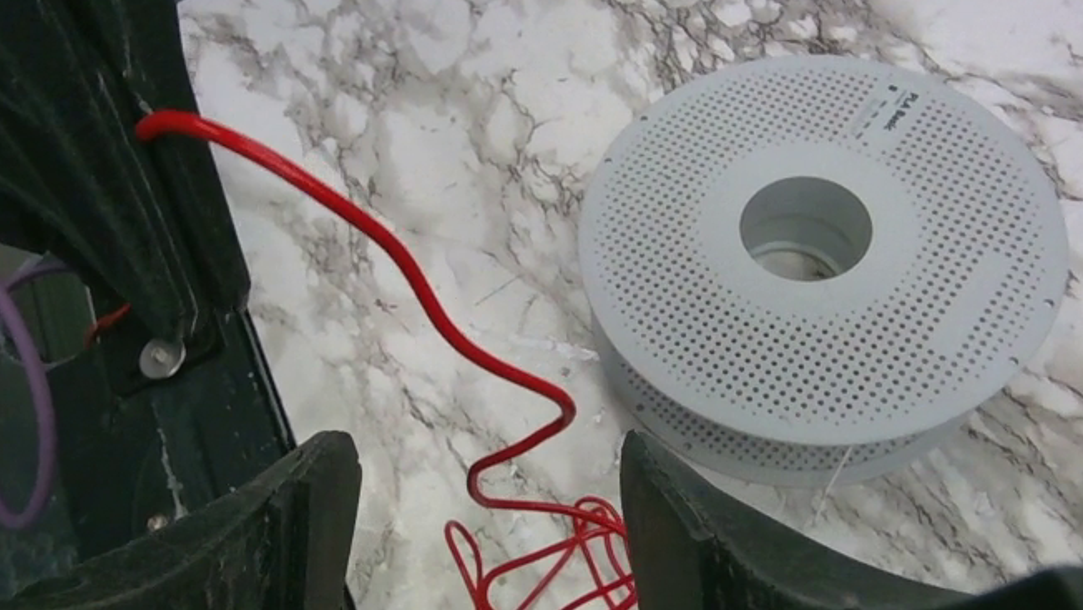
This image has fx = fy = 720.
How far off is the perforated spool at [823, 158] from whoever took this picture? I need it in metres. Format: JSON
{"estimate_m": 0.325}
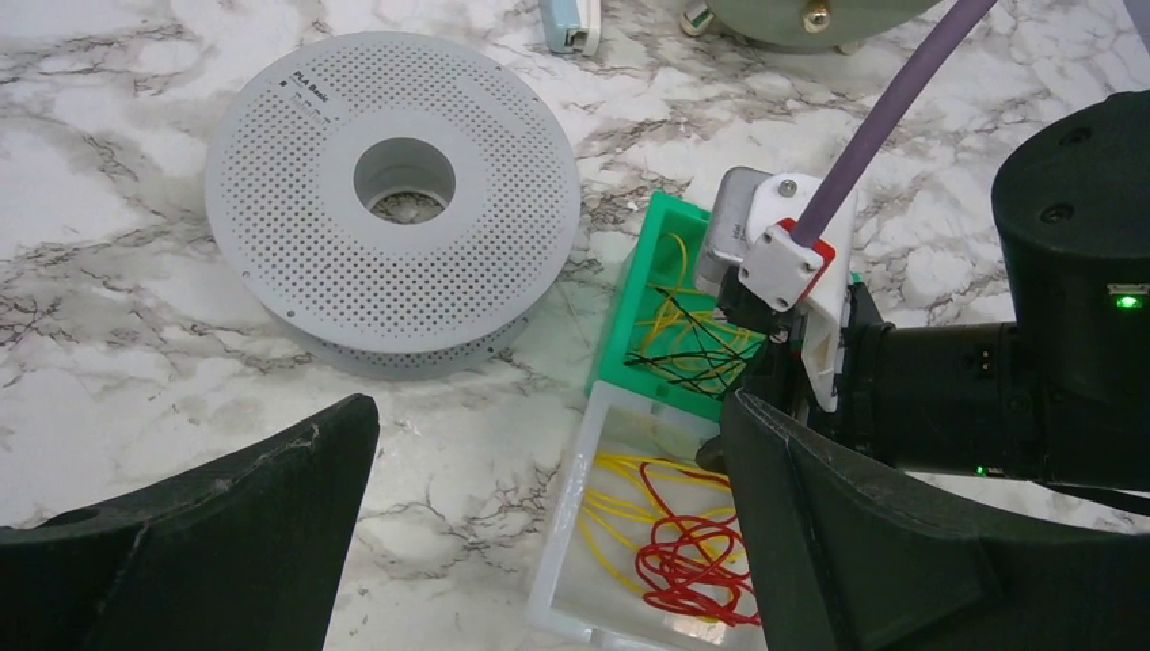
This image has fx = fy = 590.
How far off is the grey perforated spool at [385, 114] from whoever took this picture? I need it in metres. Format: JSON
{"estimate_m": 0.333}
